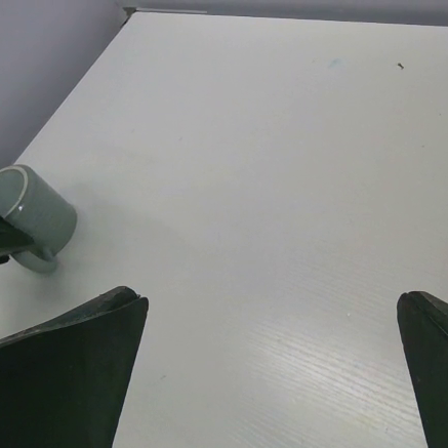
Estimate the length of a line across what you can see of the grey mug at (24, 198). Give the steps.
Real size ≈ 12.0 cm
Endpoints: (7, 167), (56, 255)
Size in pixels = √((56 - 7)² + (255 - 167)²) = 101 px
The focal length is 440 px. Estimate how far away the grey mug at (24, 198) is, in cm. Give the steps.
Distance = focal length × real size / size in pixels = 440 × 12.0 / 101 = 52.3 cm
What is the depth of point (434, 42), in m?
0.52
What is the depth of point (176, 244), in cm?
50.5
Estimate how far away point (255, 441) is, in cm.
37.4
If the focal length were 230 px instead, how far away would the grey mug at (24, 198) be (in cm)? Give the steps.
Distance = focal length × real size / size in pixels = 230 × 12.0 / 101 = 27.3 cm
